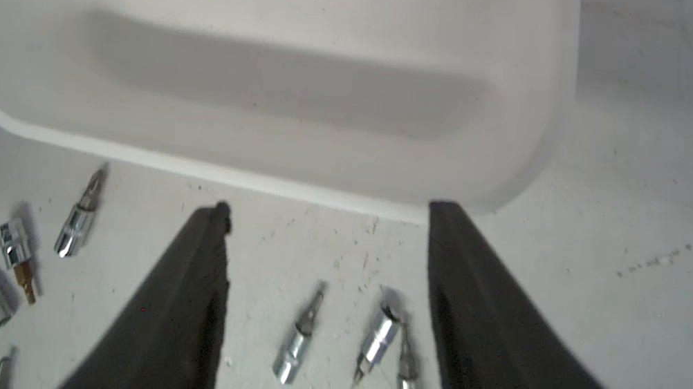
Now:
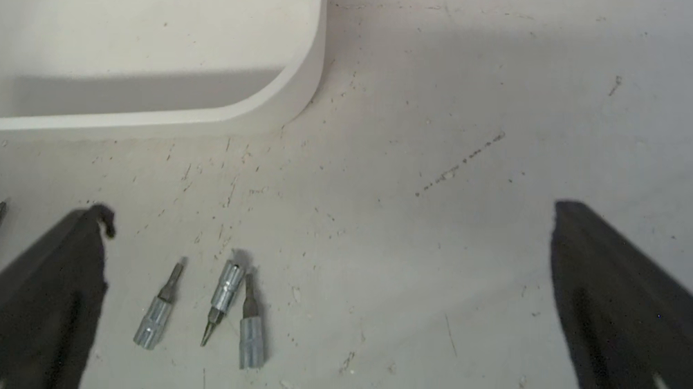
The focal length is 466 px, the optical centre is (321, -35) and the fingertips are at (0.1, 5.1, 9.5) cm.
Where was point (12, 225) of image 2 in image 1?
[111, 196]
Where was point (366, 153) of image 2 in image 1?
[555, 208]
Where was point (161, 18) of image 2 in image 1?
out of view
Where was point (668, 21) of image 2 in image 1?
out of view
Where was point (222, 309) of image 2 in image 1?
[373, 359]
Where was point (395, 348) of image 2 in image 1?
out of view
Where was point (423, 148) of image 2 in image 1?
[633, 217]
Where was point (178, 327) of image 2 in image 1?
[318, 357]
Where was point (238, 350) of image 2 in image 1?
out of view
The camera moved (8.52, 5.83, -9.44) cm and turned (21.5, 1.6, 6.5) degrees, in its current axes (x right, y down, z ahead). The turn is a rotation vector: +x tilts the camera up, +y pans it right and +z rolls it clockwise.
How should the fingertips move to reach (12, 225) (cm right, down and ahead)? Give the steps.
In image 1: (111, 196)
Lens distortion: small
Without the rotation = (111, 196) rotated by (-21.5, -1.6, -6.5) degrees = (67, 524)
Shift in y = 524 - 225 = 299 px
Pixels from centre = 524 - (-35) = 559 px
Depth = (focal length × move down - pixels from centre × move ahead) / shift = (466 × 5.83 - 559 × (-9.44)) / 299 = (2716.78 - (-5276.96)) / 299 = 7993.74 / 299 = 26.7 cm
Right of the camera ≈ -17.8 cm
Down from the camera ≈ 13.9 cm
Offset = (right, down, depth) - fingertips = (-17.8, 13.9, 26.7) - (0.1, 5.1, 9.5) = (-17.9, 8.8, 17.2) cm
Between the fingers? no
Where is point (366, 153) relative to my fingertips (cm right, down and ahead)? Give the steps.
In image 1: (555, 208)
Lens distortion: small
Without the rotation = (555, 208) rotated by (-21.5, -1.6, -6.5) degrees = (658, 450)
Shift in y = 450 - 153 = 297 px
Pixels from centre = 450 - (-35) = 485 px
Depth = (focal length × move down - pixels from centre × move ahead) / shift = (466 × 5.83 - 485 × (-9.44)) / 297 = (2716.78 - (-4578.4)) / 297 = 7295.18 / 297 = 24.6 cm
Right of the camera ≈ 2.4 cm
Down from the camera ≈ 9.3 cm
Offset = (right, down, depth) - fingertips = (2.4, 9.3, 24.6) - (0.1, 5.1, 9.5) = (2.3, 4.2, 15.1) cm
Between the fingers? no
